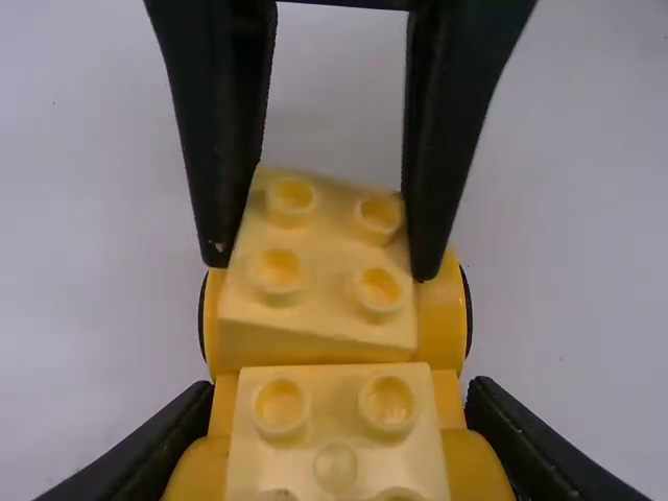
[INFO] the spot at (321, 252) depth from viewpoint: 75 mm.
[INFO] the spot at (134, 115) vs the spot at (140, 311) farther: The spot at (134, 115).
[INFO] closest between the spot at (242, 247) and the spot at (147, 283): The spot at (242, 247).
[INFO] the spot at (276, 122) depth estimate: 173 mm.
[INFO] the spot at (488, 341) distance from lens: 115 mm.
